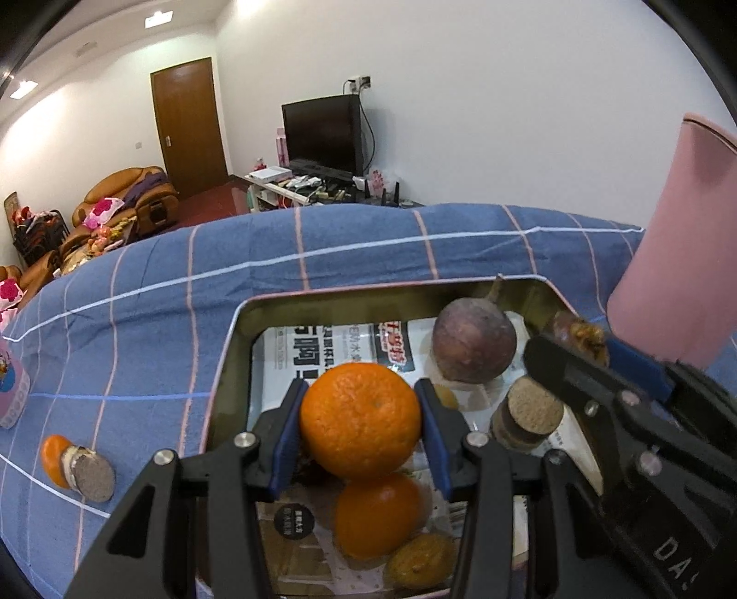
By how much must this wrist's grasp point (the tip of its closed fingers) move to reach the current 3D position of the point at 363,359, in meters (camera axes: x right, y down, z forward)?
(0.002, -0.007, 0.044)

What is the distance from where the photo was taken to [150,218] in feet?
7.32

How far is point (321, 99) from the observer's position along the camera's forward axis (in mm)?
1196

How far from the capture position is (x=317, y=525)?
0.10 metres

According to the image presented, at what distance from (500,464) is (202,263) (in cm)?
21.7

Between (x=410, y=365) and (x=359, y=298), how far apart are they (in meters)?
0.05

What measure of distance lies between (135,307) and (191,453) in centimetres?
13.3

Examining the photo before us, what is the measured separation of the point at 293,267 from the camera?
0.19 meters

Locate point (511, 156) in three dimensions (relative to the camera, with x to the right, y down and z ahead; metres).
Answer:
(0.550, -0.576, 0.796)

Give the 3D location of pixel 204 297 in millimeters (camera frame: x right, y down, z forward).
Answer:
(-114, -13, 183)

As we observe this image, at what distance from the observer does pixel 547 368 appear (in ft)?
0.28

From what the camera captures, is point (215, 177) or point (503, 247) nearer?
point (503, 247)

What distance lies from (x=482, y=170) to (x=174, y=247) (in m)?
1.10

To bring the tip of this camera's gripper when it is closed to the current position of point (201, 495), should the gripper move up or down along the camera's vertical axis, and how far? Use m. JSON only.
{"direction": "down", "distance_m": 0.019}

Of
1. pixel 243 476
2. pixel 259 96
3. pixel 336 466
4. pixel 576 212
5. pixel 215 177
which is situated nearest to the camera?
pixel 243 476

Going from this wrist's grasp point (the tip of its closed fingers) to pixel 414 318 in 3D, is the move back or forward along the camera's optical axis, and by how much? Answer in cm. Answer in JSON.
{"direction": "forward", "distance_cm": 5.3}

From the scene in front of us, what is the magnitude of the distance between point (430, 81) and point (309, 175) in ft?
3.18

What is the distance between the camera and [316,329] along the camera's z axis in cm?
17.9

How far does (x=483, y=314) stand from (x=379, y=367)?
69 millimetres

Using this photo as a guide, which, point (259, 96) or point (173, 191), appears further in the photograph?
point (173, 191)

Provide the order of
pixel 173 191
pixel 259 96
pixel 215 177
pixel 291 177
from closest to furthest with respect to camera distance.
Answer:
1. pixel 291 177
2. pixel 259 96
3. pixel 173 191
4. pixel 215 177

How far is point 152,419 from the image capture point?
0.465 feet

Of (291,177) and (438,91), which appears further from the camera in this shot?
(291,177)

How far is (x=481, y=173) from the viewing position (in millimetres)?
938

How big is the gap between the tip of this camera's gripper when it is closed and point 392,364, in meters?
0.05

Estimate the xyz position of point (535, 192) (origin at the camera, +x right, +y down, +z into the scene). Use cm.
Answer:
(62.5, -43.7, 79.6)

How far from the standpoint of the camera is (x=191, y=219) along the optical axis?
8.564 feet
